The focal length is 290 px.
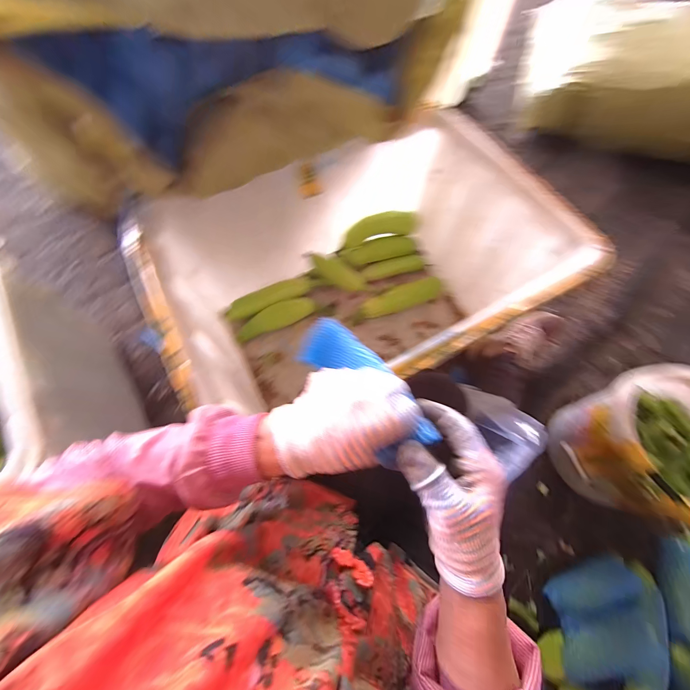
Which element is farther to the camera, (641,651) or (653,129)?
(653,129)

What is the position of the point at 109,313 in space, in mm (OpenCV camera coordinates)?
(-652, -86, 809)

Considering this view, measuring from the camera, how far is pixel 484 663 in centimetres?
21.5

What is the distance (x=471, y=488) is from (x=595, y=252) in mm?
490

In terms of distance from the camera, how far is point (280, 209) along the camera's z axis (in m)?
0.69

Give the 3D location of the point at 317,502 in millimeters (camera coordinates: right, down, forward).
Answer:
(-35, 200, 370)

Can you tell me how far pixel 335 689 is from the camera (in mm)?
178

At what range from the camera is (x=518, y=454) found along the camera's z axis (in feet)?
1.11

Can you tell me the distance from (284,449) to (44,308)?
691 mm

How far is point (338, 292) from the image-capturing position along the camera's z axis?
0.82 metres

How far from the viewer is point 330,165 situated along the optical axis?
669 millimetres

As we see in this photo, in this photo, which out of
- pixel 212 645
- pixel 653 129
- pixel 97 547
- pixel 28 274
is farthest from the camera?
pixel 653 129

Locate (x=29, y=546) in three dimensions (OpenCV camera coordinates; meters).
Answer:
(-0.162, 0.103, 0.149)

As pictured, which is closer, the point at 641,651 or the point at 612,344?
the point at 641,651

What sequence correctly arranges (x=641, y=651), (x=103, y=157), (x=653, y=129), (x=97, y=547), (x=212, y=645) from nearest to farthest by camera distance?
1. (x=212, y=645)
2. (x=97, y=547)
3. (x=103, y=157)
4. (x=641, y=651)
5. (x=653, y=129)

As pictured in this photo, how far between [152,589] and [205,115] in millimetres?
549

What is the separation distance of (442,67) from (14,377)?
0.74 meters

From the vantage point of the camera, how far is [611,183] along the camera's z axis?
1.34 m

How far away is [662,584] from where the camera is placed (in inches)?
22.17

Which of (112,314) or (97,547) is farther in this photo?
(112,314)

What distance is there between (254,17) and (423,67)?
9.84 inches

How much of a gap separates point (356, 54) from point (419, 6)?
0.11m

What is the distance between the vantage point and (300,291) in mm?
802
